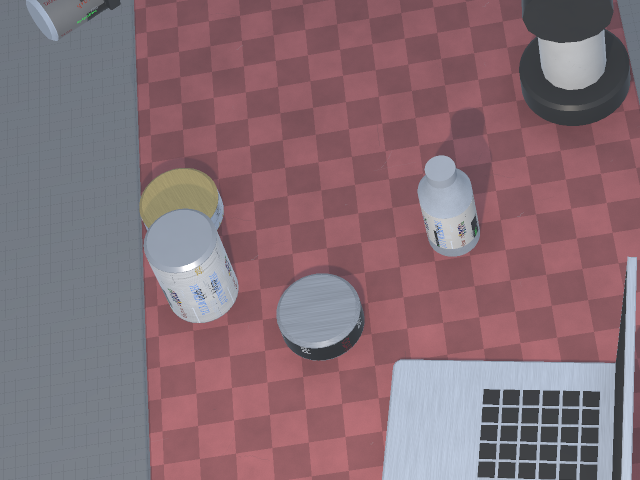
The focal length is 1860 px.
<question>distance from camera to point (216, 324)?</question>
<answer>1.89 m.</answer>
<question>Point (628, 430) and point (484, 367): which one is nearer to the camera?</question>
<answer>Point (628, 430).</answer>
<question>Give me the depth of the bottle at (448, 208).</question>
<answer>1.81 m.</answer>
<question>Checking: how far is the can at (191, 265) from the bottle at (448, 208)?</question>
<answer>0.26 m.</answer>
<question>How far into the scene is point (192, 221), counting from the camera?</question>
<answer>1.83 m.</answer>
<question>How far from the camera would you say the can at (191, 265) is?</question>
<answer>1.81 m.</answer>
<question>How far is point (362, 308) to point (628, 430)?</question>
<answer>0.41 m.</answer>
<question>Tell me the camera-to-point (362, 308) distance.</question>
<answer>1.86 m.</answer>
